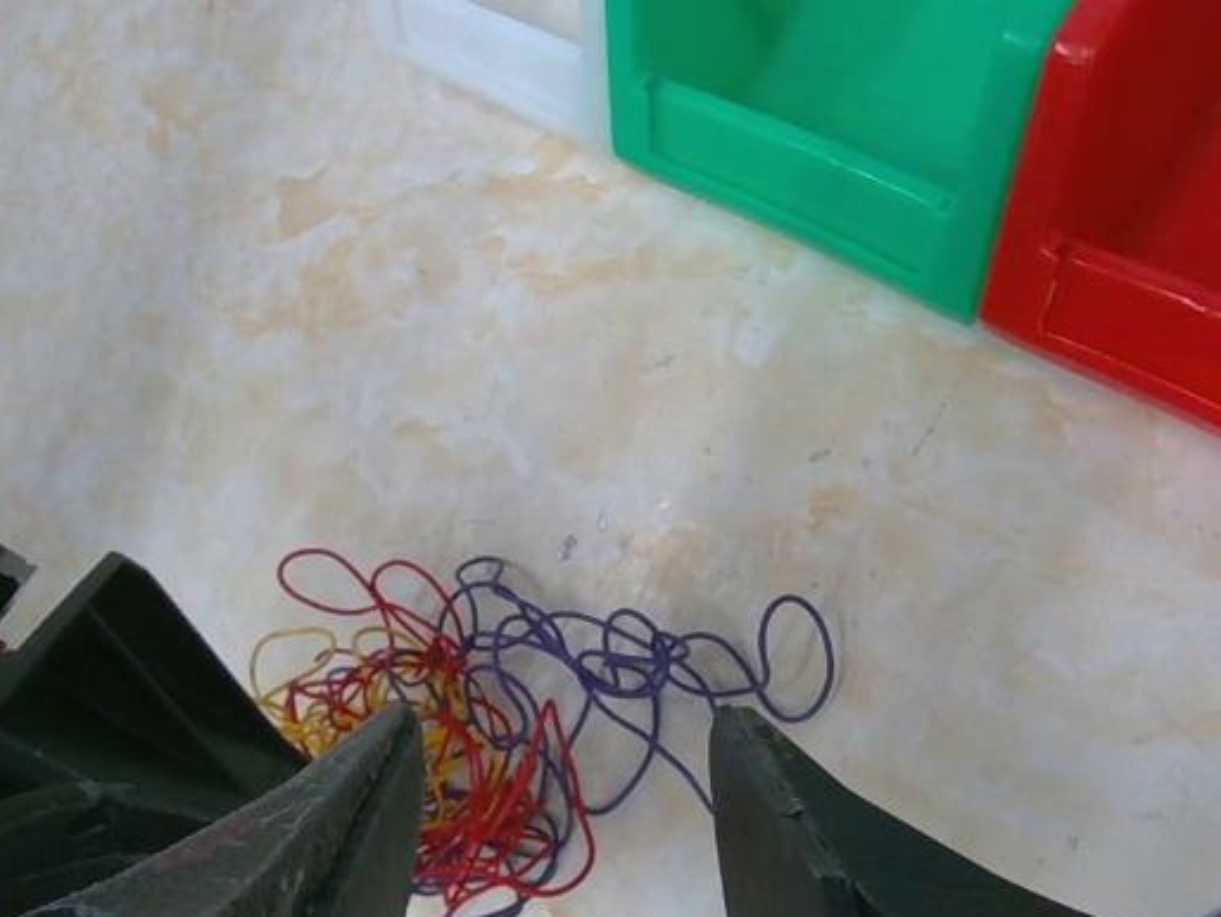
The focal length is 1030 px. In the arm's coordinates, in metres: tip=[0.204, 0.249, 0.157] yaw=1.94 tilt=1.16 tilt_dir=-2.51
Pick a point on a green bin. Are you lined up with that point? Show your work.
Green bin: at (815, 70)
Going straight down, the gripper lands at: (859, 758)
Offset right in the image ≈ 0.002 m
Offset up in the image ≈ 0.199 m
Image right, in the arm's axes = (cos(yaw), sin(yaw)) = (cos(1.94), sin(1.94)) = (-0.361, 0.933)
Image up, in the arm's axes = (-sin(yaw), cos(yaw)) = (-0.933, -0.361)
Move = offset right * image right + offset up * image up = 0.002 * (-0.361, 0.933) + 0.199 * (-0.933, -0.361) = (-0.186, -0.070) m
Target = tip + move = (0.204, 0.249) + (-0.186, -0.070) = (0.018, 0.179) m
Distance to move = sqrt((-0.186)^2 + (-0.070)^2) = 0.199 m
Lined up (within 0.02 m)? 0.199 >= 0.02, so no
